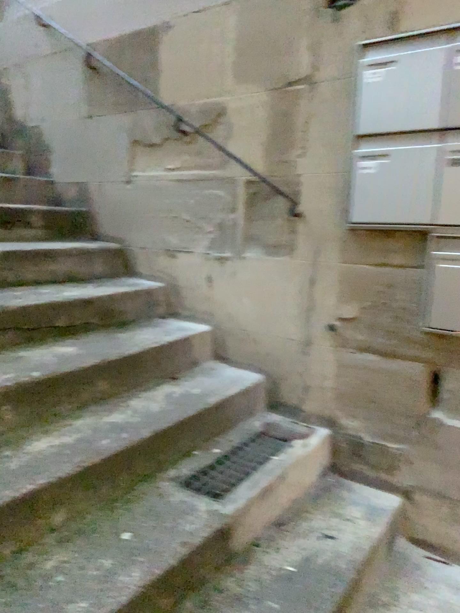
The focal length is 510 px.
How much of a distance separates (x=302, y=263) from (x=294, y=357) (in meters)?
0.38

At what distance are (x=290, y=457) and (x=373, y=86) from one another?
4.32ft

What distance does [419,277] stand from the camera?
173 centimetres

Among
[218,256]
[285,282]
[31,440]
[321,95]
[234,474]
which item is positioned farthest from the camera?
[218,256]

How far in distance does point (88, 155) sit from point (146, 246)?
0.66 meters

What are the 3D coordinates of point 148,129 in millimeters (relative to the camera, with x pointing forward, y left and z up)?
(2436, 383, 812)

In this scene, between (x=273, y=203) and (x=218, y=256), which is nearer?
(x=273, y=203)

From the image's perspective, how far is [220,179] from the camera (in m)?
2.20

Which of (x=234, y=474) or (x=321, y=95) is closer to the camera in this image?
(x=234, y=474)

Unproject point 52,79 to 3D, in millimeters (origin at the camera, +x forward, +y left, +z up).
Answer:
(2918, 1005, 1259)

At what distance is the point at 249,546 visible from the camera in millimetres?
1480

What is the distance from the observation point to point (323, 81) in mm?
1868

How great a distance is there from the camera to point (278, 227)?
206cm

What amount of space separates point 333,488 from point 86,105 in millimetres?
2201

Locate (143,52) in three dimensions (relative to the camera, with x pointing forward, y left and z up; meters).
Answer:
(2.43, 0.41, 1.17)

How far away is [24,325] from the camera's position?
1.90 meters

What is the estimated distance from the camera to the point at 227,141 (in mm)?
2166

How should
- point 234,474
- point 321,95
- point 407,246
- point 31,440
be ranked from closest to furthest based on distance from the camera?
1. point 31,440
2. point 234,474
3. point 407,246
4. point 321,95

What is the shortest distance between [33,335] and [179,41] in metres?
1.45

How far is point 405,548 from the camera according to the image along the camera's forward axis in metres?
1.78

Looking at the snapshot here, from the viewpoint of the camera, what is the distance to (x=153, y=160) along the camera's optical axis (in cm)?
242

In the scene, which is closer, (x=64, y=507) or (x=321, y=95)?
(x=64, y=507)

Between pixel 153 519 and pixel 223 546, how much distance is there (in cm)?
21
